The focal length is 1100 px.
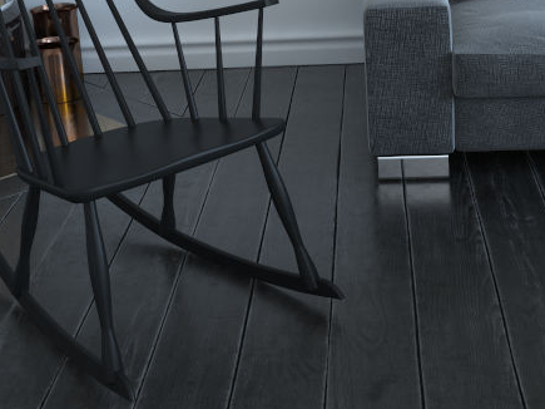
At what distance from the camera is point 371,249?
2.63m

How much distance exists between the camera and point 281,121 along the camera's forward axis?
228 cm

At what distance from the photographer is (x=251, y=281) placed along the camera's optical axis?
8.25 ft

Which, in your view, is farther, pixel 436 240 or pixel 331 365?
pixel 436 240

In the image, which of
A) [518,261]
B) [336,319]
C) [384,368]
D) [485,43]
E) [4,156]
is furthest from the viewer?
[4,156]

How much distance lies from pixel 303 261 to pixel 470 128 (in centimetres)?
77

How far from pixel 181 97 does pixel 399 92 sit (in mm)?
1121

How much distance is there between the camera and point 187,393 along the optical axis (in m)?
2.13

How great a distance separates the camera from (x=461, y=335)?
2.26 meters

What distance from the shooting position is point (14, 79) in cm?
208

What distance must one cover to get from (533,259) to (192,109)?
0.83 metres

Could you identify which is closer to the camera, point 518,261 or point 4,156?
point 518,261

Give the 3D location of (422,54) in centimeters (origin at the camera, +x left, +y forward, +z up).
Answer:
(-39, 282, 38)

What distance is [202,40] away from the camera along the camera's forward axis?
4030 millimetres

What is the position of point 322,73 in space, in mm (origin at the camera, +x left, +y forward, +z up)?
(-180, 3936, 465)

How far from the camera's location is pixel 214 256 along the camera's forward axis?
8.50 ft

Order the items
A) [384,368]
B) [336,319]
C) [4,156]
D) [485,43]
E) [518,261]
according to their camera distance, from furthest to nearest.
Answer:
[4,156] → [485,43] → [518,261] → [336,319] → [384,368]

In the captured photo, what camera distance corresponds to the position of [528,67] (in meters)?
2.78

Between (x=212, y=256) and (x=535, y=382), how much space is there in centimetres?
82

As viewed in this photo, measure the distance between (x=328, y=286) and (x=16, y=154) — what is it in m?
0.70

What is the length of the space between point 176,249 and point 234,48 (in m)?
1.52

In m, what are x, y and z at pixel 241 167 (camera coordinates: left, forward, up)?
(0.09, 3.15, 0.11)

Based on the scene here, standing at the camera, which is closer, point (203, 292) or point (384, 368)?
point (384, 368)
